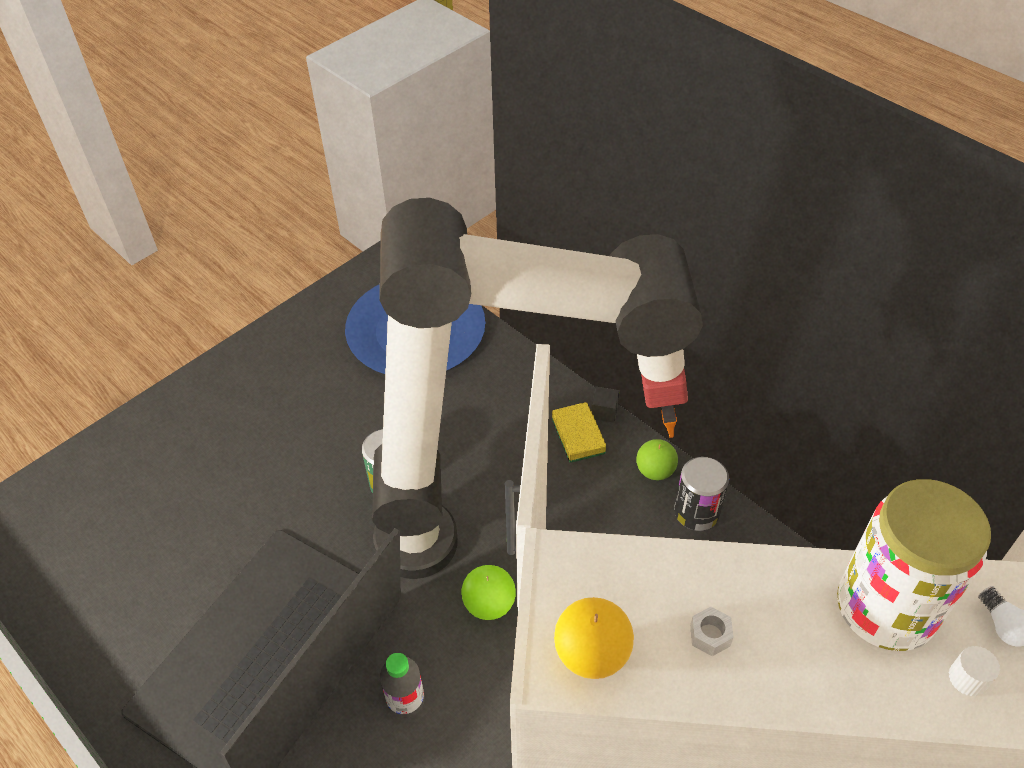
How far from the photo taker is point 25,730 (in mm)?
2070

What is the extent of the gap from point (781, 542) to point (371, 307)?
2.870 feet

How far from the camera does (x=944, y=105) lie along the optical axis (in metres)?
3.406

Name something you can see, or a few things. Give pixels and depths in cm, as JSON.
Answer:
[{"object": "jar", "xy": [913, 564], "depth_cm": 73.6}, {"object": "nut", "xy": [716, 621], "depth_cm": 84.0}]

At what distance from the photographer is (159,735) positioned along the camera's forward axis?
1402 millimetres

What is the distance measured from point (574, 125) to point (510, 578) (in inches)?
36.42

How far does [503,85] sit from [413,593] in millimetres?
1067

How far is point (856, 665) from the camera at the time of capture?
2.701 feet

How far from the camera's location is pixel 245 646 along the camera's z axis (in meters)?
1.486

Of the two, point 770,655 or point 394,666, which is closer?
point 770,655

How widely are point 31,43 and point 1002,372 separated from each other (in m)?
2.270

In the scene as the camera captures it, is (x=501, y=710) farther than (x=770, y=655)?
Yes

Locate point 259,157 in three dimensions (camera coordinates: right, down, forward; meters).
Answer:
(-0.829, -0.744, 3.277)

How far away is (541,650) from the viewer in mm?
835

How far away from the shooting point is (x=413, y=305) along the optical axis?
1112mm

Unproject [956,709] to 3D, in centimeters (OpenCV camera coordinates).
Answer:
(35.6, 26.0, 79.8)

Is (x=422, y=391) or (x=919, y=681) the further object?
(x=422, y=391)

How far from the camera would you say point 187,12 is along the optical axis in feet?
12.656
